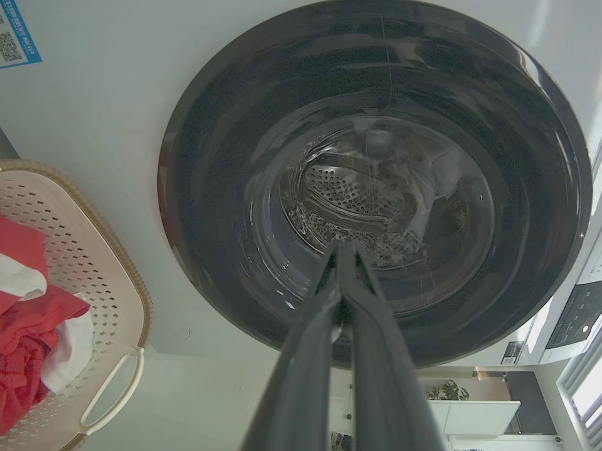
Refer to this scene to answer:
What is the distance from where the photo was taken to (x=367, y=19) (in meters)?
0.251

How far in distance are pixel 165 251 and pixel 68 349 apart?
0.579ft

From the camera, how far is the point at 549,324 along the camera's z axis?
1.413ft

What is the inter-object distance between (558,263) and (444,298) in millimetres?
147

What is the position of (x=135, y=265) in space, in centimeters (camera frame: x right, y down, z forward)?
(-25.5, 6.4, 50.3)

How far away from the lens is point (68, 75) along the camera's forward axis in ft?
1.199

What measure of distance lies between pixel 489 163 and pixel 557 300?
0.284 meters

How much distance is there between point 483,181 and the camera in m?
0.305

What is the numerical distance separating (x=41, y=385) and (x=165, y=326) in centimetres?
20.0

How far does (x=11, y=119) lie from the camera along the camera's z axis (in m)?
0.413

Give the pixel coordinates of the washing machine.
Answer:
(94, 113)

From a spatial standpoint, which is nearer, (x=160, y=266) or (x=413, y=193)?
(x=413, y=193)

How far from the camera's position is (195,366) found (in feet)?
3.014

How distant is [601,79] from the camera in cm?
25.0

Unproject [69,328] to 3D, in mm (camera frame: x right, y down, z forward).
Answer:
(-310, 139, 434)

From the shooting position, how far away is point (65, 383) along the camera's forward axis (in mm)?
415

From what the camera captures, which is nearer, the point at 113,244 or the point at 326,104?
the point at 326,104

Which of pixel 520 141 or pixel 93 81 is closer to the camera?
pixel 520 141
